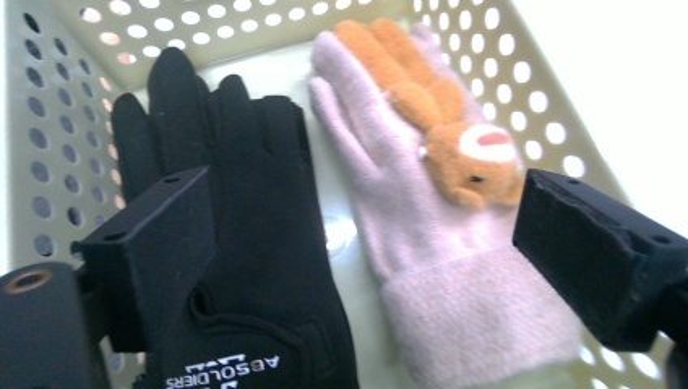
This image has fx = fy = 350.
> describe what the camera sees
A plastic basket holds a black glove on the left and a fuzzy pink glove on the right. The pink one has an orange-brown plush animal on it. Dark gripper jaws stick into view at both sides.
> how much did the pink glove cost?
Can't tell its price from the photo.
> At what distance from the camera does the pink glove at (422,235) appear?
about 15.6 cm
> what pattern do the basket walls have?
Rows of small holes
